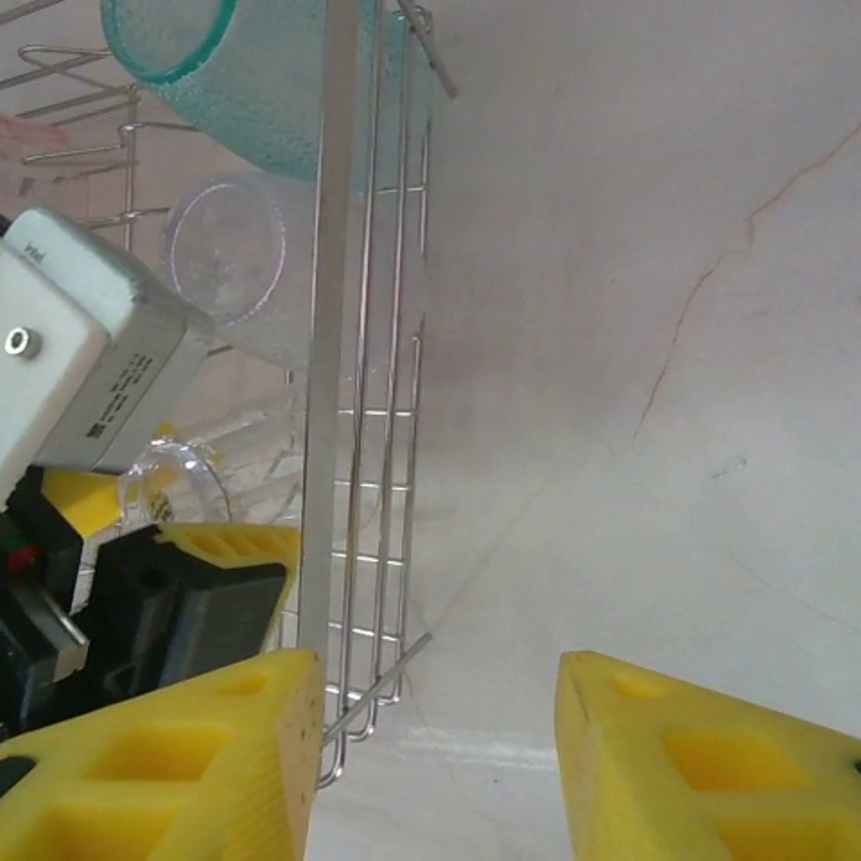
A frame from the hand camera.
For the fingertips to be even with the teal cup at (216,72), the arm must advance 160 mm.
In the wrist camera frame, the gripper points at the teal cup at (216,72) by going up.
With respect to the fingers, the teal cup at (216,72) is located on the left.
